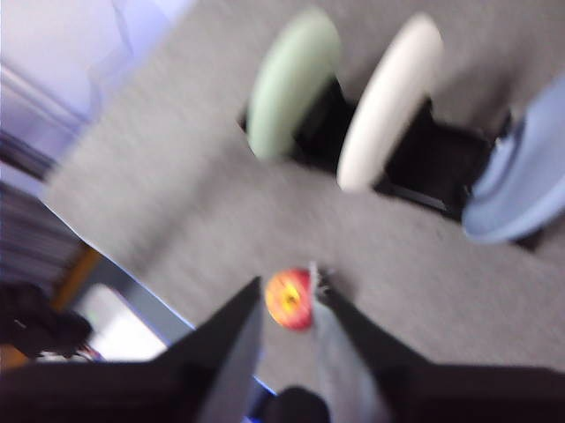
The camera is separated from the point at (252, 144) by 52 centimeters.
The distance from the camera to the apple at (289, 302) is 44 centimeters.
The point at (273, 122) appears at a camera distance of 49 centimeters.
The camera's distance to the green plate at (291, 85) comes out to 48 centimeters.
In camera coordinates, the point at (518, 167) has a depth of 43 centimeters.
The point at (155, 231) appears at a camera distance of 65 centimeters.
Looking through the camera, the point at (226, 180) is about 64 centimeters away.
